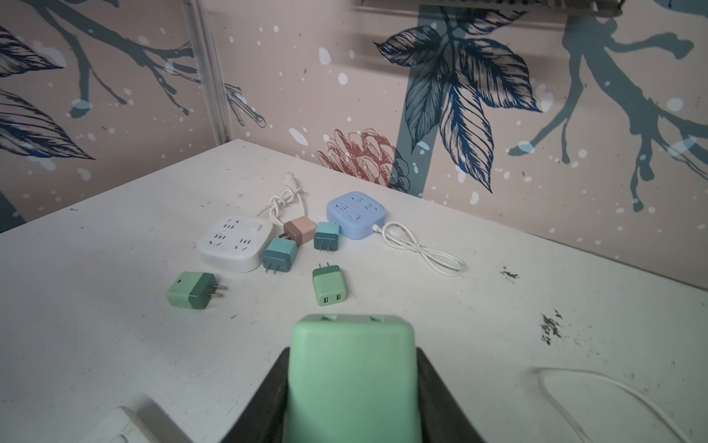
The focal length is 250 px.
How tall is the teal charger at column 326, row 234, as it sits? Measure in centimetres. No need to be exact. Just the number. 3
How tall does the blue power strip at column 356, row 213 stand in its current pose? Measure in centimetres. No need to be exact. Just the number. 3
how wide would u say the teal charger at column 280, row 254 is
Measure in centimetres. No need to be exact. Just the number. 5
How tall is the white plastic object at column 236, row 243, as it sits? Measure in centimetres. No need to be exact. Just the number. 3
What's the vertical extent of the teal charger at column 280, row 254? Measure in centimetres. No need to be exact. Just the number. 3
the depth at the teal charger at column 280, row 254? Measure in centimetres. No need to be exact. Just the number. 38
